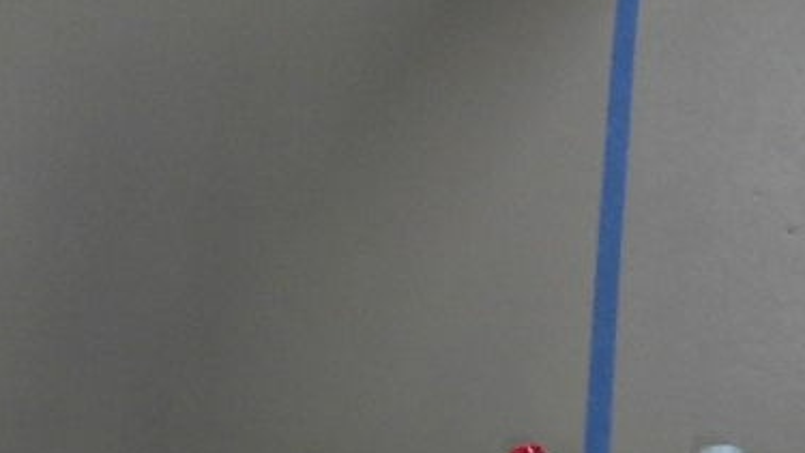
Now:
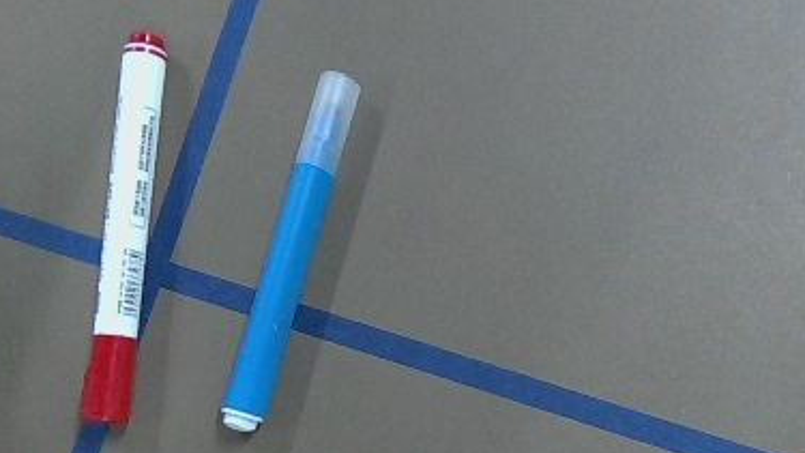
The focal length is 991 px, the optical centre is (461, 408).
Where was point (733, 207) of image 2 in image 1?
out of view
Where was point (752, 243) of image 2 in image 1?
out of view
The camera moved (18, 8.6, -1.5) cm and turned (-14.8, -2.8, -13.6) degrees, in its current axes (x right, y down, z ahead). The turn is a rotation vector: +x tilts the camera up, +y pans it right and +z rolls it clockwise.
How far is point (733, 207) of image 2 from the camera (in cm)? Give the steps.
Match in image 1: out of view, so can't triangulate
Depth by eye: about 35.8 cm
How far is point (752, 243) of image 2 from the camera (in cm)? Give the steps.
Match in image 1: out of view, so can't triangulate
Depth by eye: about 35.7 cm
